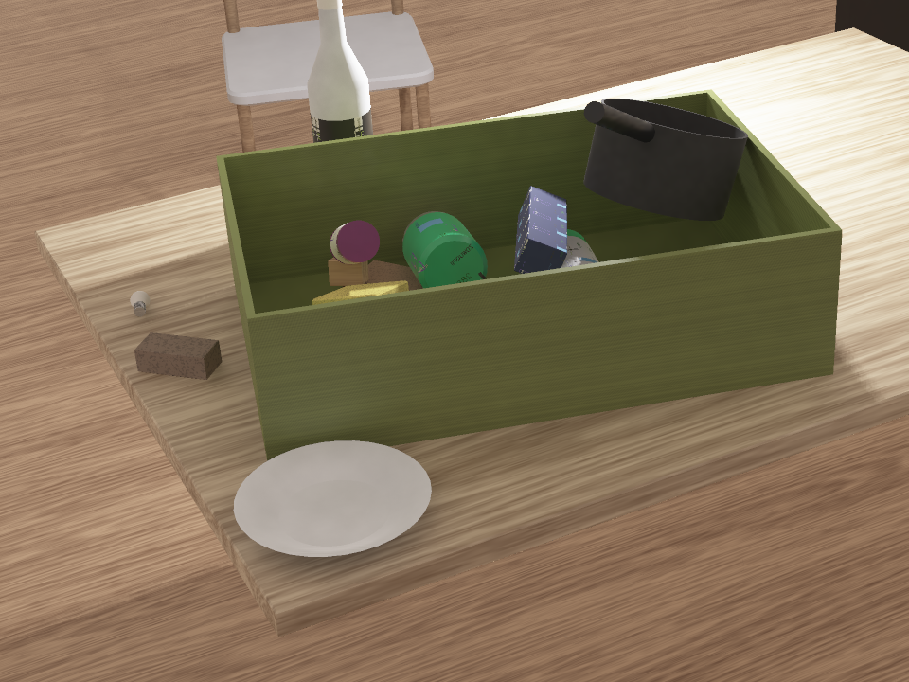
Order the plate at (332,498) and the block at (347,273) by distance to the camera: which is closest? The plate
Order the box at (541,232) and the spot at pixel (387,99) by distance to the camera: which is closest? The box at (541,232)
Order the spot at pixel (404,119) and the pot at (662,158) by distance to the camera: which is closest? The pot at (662,158)
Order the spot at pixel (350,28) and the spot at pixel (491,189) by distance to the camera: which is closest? The spot at pixel (491,189)
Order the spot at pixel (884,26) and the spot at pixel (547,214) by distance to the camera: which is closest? The spot at pixel (547,214)
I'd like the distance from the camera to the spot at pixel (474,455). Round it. Roughly 5ft
